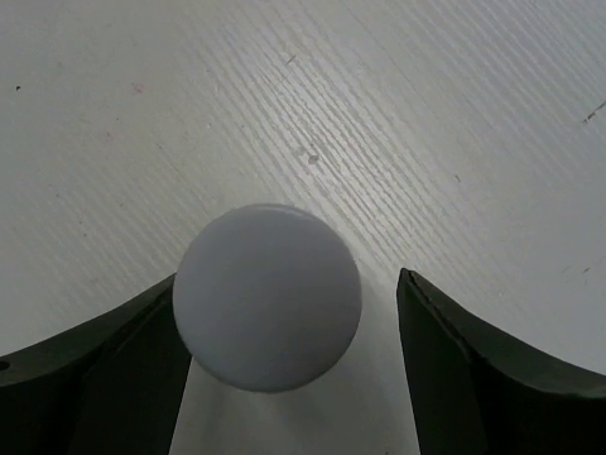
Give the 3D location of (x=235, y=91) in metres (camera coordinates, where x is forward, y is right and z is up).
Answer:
(0.198, -0.027, 0.054)

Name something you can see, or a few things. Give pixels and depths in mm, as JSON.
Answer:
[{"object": "mint-green bottle", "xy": [269, 310], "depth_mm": 77}]

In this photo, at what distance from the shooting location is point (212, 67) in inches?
7.82

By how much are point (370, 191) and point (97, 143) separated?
0.11 metres

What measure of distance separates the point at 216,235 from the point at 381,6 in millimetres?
157

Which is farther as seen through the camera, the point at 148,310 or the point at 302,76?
the point at 302,76

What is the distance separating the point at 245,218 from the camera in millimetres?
78

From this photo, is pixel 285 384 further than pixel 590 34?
No

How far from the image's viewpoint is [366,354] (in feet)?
0.63

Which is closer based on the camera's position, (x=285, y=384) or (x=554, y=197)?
(x=285, y=384)

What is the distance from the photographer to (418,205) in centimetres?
19.4

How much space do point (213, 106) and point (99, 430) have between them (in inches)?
5.52

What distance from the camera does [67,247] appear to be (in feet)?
0.64

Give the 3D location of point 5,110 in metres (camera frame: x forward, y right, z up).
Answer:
(0.199, -0.119, 0.047)

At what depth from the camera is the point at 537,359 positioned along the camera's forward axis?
0.08 m

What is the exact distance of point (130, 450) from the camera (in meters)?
0.10

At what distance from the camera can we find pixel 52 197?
0.20m

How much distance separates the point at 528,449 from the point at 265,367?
0.126 ft
